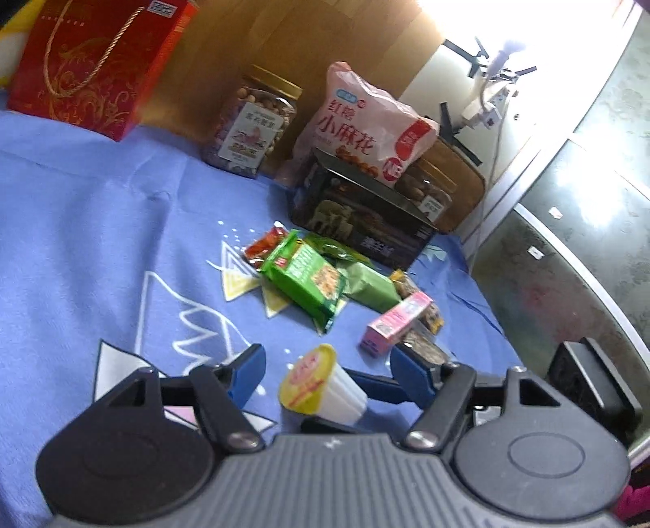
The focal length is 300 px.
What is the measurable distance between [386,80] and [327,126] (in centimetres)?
16.0

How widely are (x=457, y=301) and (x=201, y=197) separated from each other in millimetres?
446

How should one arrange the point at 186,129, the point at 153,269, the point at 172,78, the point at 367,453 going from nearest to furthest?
1. the point at 367,453
2. the point at 153,269
3. the point at 172,78
4. the point at 186,129

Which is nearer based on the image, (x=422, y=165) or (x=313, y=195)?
(x=313, y=195)

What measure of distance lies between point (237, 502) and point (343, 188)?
0.358 metres

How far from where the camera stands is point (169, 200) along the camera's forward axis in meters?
0.244

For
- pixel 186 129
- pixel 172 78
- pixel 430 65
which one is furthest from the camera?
pixel 430 65

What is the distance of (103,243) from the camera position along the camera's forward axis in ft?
0.541

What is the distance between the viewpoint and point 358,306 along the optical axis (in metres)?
0.313

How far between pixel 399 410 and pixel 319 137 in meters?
0.406

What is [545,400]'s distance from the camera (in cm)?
6.7

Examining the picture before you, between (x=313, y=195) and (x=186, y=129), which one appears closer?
(x=313, y=195)

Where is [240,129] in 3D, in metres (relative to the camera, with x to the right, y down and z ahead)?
(-0.124, -0.202, 0.362)

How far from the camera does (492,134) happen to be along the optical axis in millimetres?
616

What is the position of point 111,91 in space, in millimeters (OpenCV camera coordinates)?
(-259, -218, 231)

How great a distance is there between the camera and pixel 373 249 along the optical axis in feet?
1.402

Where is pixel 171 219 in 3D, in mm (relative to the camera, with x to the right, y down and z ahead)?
(-135, -49, 226)

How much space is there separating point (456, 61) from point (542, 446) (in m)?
0.662

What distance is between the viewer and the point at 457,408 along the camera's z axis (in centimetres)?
7.1

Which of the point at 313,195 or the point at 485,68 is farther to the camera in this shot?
the point at 485,68

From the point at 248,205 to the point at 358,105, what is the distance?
0.248 m

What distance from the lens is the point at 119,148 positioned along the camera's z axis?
0.255 meters

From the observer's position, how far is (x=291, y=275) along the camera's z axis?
0.789 feet
